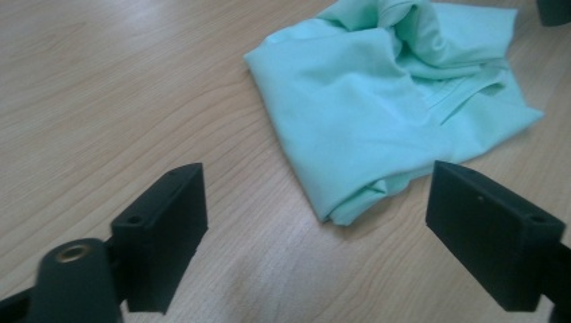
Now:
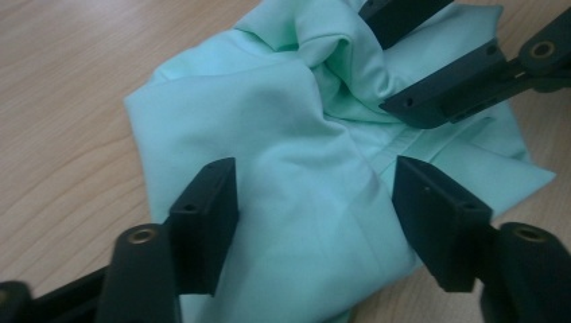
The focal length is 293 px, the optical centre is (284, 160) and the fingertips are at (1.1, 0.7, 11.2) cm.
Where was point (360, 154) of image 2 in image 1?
[417, 90]
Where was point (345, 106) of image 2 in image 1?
[404, 64]
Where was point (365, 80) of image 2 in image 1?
[425, 37]
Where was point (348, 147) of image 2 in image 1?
[409, 84]
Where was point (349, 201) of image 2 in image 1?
[409, 118]
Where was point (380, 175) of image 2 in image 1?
[428, 107]
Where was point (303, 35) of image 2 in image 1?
[384, 7]
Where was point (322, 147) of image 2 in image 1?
[391, 84]
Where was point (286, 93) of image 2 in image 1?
[372, 45]
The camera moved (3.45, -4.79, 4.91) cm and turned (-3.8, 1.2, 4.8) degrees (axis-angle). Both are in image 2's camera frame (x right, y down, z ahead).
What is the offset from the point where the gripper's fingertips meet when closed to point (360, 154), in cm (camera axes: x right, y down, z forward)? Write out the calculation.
Match in image 1: (417, 90)
Lens distortion: small
Without the rotation = (417, 90) rotated by (3.8, -1.2, -4.8) degrees = (405, 59)
Shift in y = 59 - 154 = -95 px
Pixels from centre = 59 - 160 = -101 px
Depth = (focal length * move down - pixels from centre * move ahead) / shift = (293 * (-4.79) - (-101) * 4.91) / (-95) = (-1403.47 - (-495.91)) / (-95) = -907.56 / (-95) = 9.6 cm
Right of the camera = (x - centre x) * depth / focal length = (360 - 284) * 9.6 / 293 = 2.5 cm
Down from the camera = (y - centre y) * depth / focal length = (154 - 160) * 9.6 / 293 = -0.2 cm
Offset = (right, down, depth) - fingertips = (2.5, -0.2, 9.6) - (1.1, 0.7, 11.2) = (1.4, -0.9, -1.6) cm
Would closing now pinch that exact spot? maybe
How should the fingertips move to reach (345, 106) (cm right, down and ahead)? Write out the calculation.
Match in image 1: (404, 64)
Lens distortion: small
Without the rotation = (404, 64) rotated by (3.8, -1.2, -4.8) degrees = (390, 33)
Shift in y = 33 - 106 = -73 px
Pixels from centre = 33 - 160 = -127 px
Depth = (focal length * move down - pixels from centre * move ahead) / shift = (293 * (-4.79) - (-127) * 4.91) / (-73) = (-1403.47 - (-623.57)) / (-73) = -779.9 / (-73) = 10.7 cm
Right of the camera = (x - centre x) * depth / focal length = (345 - 284) * 10.7 / 293 = 2.2 cm
Down from the camera = (y - centre y) * depth / focal length = (106 - 160) * 10.7 / 293 = -2.0 cm
Offset = (right, down, depth) - fingertips = (2.2, -2.0, 10.7) - (1.1, 0.7, 11.2) = (1.1, -2.7, -0.5) cm
Would closing now pinch that exact spot? no
